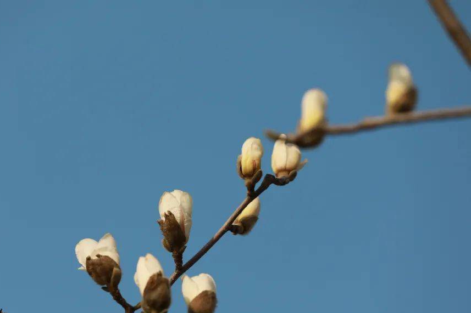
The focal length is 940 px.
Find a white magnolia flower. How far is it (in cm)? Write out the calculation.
Location: (178, 208)
Opposite edges: (167, 192), (190, 232)
Size in the image = sqrt((190 - 167)^2 + (232 - 192)^2) = 46 px
True size: about 3.2 cm
Depth = focal length * true size / size in the image = 940 * 3.2 / 46 = 65.4 cm
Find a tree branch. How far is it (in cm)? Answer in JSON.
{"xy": [219, 233], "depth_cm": 64.4}
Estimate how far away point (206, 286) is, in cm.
56.9
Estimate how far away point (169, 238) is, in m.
0.632
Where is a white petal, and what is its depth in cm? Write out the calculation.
Location: (184, 210)
Opposite edges: (181, 191), (188, 240)
Size in the image = sqrt((188 - 181)^2 + (240 - 191)^2) = 49 px
True size: about 3.5 cm
Depth = focal length * true size / size in the image = 940 * 3.5 / 49 = 67.1 cm
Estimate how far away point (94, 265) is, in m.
0.599
